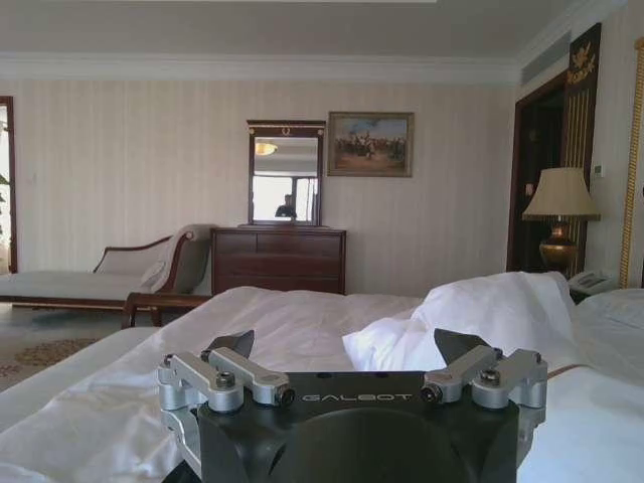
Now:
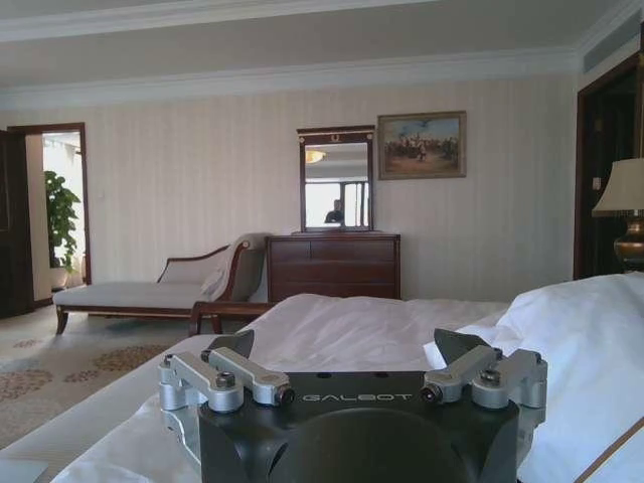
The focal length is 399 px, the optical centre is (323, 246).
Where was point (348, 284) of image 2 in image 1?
[294, 278]
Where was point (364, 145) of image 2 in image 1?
[315, 140]
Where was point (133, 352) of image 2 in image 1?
[62, 346]
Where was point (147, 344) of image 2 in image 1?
[78, 337]
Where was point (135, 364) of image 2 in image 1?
[63, 359]
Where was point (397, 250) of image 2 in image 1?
[343, 245]
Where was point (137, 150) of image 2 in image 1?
[74, 131]
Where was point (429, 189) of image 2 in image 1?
[376, 187]
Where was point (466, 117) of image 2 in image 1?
[414, 119]
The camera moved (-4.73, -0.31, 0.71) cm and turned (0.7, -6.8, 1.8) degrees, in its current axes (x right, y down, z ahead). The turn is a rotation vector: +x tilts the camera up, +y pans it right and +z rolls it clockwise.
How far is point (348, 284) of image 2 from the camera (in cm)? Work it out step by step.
Same point in image 1: (294, 278)
Lens distortion: small
Corrected for the turn = (294, 278) rotated by (-0.7, 6.8, -1.8) degrees = (343, 283)
Disparity in x = 343 − 348 = -5 px, too small to triangulate
Depth by eye ≈ 324.2 cm
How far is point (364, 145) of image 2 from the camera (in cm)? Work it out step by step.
Same point in image 1: (315, 140)
Lens distortion: small
Corrected for the turn = (315, 140) rotated by (-0.7, 6.8, -1.8) degrees = (359, 144)
Disparity in x = 359 − 364 = -5 px, too small to triangulate
Depth by eye ≈ 357.7 cm
